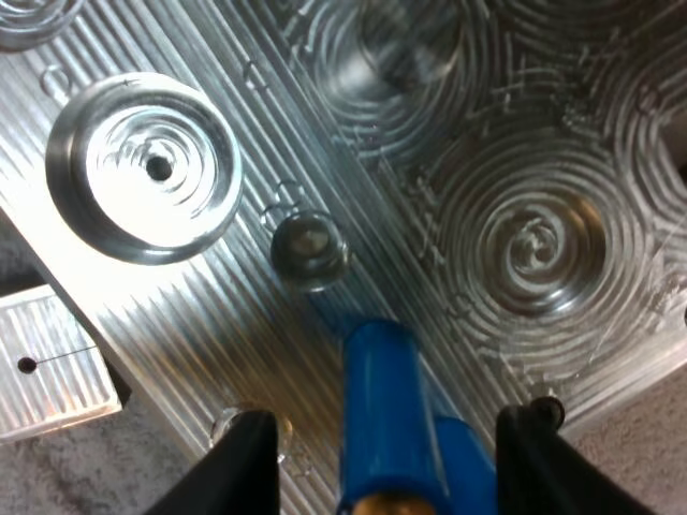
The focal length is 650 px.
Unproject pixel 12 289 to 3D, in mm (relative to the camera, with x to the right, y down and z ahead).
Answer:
(-92, 6, 178)

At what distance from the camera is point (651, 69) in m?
0.150

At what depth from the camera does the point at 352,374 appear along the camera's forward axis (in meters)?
0.132

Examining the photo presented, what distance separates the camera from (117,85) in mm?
138

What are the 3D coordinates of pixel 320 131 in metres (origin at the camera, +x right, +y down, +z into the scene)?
(-0.007, -0.030, 0.144)

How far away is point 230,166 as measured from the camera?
14.4cm

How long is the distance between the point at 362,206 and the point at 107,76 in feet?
0.198

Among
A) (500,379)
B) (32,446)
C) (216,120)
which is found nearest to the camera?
(216,120)

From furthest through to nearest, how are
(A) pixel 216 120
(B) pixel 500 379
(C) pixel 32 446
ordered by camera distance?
(C) pixel 32 446, (B) pixel 500 379, (A) pixel 216 120

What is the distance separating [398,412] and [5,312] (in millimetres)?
116

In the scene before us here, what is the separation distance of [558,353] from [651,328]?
24 mm

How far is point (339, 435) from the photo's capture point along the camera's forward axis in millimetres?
160

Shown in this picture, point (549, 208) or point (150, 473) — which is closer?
point (549, 208)

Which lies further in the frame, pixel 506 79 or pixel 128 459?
pixel 128 459

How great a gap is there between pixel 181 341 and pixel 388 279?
0.050 m

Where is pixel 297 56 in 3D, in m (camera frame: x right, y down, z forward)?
(-0.011, -0.045, 0.140)

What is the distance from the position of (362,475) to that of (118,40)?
0.328 feet

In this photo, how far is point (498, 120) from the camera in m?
0.148

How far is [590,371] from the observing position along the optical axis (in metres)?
0.165

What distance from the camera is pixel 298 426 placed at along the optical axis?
0.519 ft

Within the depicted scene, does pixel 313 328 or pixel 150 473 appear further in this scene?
pixel 150 473

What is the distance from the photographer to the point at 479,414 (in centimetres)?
16.3

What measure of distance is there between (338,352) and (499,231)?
4.8cm
